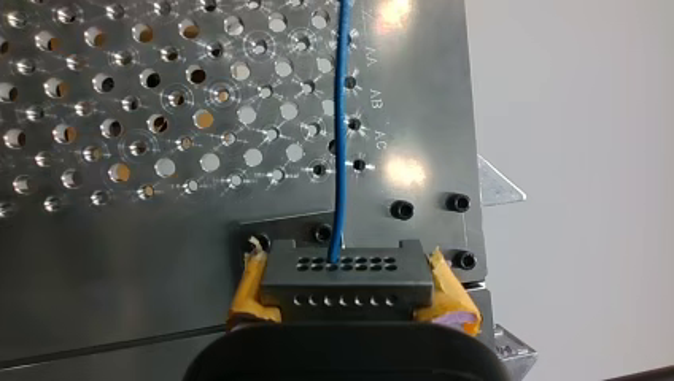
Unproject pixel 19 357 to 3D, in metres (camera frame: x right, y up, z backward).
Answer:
(-0.146, -0.071, -0.219)

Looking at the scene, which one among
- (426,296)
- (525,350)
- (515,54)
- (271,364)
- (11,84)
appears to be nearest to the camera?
(271,364)

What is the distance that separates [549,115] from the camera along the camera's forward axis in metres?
0.272

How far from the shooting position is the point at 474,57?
25.8 cm

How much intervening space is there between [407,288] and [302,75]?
14.4 cm

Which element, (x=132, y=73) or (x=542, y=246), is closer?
(x=132, y=73)

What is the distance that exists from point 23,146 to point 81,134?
0.083ft

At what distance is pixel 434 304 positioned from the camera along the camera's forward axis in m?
0.114

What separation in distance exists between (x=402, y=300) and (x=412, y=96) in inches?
5.77

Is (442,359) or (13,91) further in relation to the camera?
(13,91)

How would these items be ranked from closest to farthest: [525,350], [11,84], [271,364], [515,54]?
[271,364] → [11,84] → [515,54] → [525,350]

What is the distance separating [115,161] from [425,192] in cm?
14.8

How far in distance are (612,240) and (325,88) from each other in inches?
8.05

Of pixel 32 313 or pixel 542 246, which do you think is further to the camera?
pixel 542 246

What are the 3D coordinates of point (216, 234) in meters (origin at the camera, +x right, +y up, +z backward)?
(-0.058, -0.014, -0.227)

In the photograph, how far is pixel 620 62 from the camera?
27.6cm

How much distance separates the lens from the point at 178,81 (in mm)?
218

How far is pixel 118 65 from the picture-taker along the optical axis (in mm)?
213

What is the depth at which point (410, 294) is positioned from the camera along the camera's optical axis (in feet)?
0.371

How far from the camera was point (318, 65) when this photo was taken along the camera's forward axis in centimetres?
22.7

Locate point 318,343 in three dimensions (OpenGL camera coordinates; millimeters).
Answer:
(-3, -23, -78)

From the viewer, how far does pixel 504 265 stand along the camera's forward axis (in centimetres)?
28.9

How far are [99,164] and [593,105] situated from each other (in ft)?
0.867
